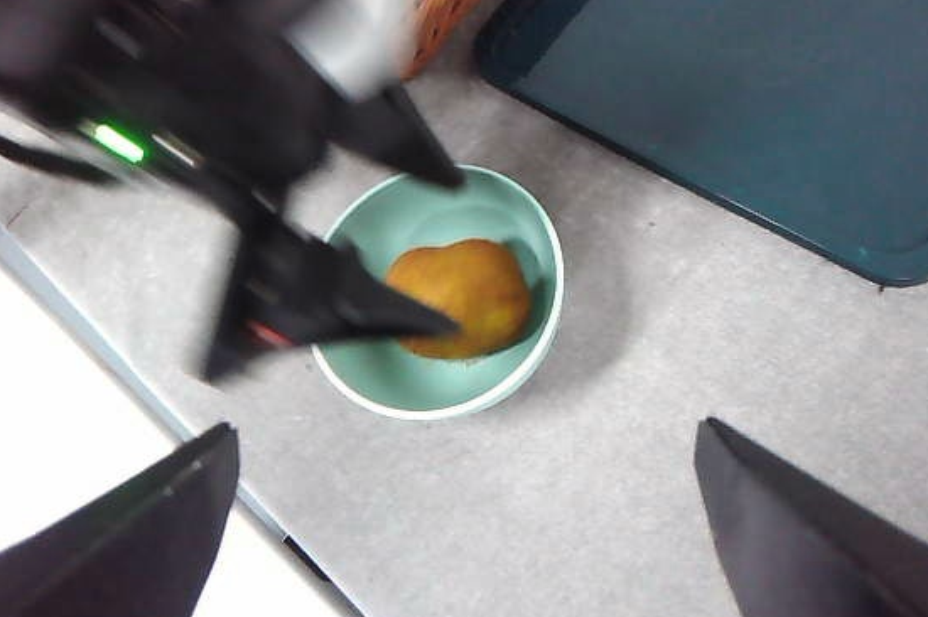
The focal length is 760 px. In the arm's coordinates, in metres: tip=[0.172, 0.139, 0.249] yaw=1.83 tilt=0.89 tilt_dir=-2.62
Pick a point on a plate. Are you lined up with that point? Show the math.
Plate: pixel (760, 63)
Going straight down, the gripper lands at: (634, 576)
Error right in the picture: about 0.088 m
Error up in the picture: about 0.242 m
Picture right, in the arm's axes = (cos(yaw), sin(yaw)) = (cos(1.83), sin(1.83)) = (-0.256, 0.967)
Picture up, in the arm's axes = (-sin(yaw), cos(yaw)) = (-0.967, -0.256)
Move = error right * picture right + error up * picture up = 0.088 * (-0.256, 0.967) + 0.242 * (-0.967, -0.256) = (-0.257, 0.023) m
Goal = tip + move = (0.172, 0.139) + (-0.257, 0.023) = (-0.085, 0.162) m
Length of the move = sqrt((-0.257)^2 + 0.023^2) = 0.258 m
Lined up (within 0.02 m)? 0.258 >= 0.02, so no
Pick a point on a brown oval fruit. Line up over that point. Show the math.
Brown oval fruit: pixel (458, 297)
Going straight down, the gripper lands at: (634, 576)
Error right in the picture: about -0.059 m
Error up in the picture: about 0.110 m
Picture right, in the arm's axes = (cos(yaw), sin(yaw)) = (cos(1.83), sin(1.83)) = (-0.256, 0.967)
Picture up, in the arm's axes = (-sin(yaw), cos(yaw)) = (-0.967, -0.256)
Move = error right * picture right + error up * picture up = -0.059 * (-0.256, 0.967) + 0.110 * (-0.967, -0.256) = (-0.091, -0.085) m
Goal = tip + move = (0.172, 0.139) + (-0.091, -0.085) = (0.081, 0.054) m
Length of the move = sqrt((-0.091)^2 + (-0.085)^2) = 0.125 m
Already lined up (within 0.02 m)? 0.125 >= 0.02, so no
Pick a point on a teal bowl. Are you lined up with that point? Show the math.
Teal bowl: pixel (356, 376)
Going straight down, the gripper lands at: (634, 576)
Error right in the picture: about -0.110 m
Error up in the picture: about 0.081 m
Picture right, in the arm's axes = (cos(yaw), sin(yaw)) = (cos(1.83), sin(1.83)) = (-0.256, 0.967)
Picture up, in the arm's axes = (-sin(yaw), cos(yaw)) = (-0.967, -0.256)
Move = error right * picture right + error up * picture up = -0.110 * (-0.256, 0.967) + 0.081 * (-0.967, -0.256) = (-0.050, -0.127) m
Goal = tip + move = (0.172, 0.139) + (-0.050, -0.127) = (0.122, 0.012) m
Length of the move = sqrt((-0.050)^2 + (-0.127)^2) = 0.136 m
Lined up (within 0.02 m)? 0.136 >= 0.02, so no
